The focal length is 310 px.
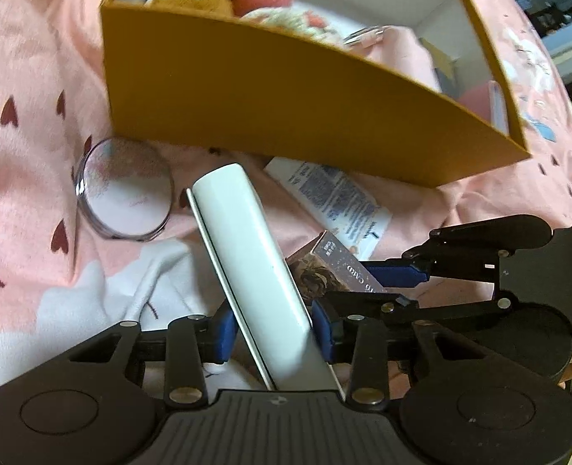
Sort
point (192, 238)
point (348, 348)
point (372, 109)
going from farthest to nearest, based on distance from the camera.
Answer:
point (192, 238) → point (372, 109) → point (348, 348)

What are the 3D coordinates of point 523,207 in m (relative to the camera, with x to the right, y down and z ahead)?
(0.232, -0.024, 0.237)

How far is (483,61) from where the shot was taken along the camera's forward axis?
216mm

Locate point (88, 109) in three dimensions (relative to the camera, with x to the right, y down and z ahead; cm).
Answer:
(-11.7, -7.3, 14.7)

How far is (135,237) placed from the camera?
16.8cm

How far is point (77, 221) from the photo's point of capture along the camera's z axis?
14.4 centimetres

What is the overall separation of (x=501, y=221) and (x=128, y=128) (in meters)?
0.232

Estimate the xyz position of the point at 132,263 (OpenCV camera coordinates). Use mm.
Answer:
(-87, 18, 161)

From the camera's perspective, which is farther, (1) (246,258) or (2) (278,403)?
(1) (246,258)

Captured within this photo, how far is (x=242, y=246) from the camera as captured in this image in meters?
0.116

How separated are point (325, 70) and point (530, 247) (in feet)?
0.507

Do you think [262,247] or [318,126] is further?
[318,126]

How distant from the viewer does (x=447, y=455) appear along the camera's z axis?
0.133ft

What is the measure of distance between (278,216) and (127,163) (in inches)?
4.30

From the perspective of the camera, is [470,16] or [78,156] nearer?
[78,156]

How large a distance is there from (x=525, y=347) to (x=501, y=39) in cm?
47.0

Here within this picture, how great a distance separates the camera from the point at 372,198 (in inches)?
9.75

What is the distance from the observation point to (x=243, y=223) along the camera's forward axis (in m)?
0.116

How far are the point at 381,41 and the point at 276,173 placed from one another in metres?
0.128

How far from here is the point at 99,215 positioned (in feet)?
0.506

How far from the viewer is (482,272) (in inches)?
6.22

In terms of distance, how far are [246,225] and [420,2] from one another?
1.085 ft

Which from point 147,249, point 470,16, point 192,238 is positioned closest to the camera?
point 147,249
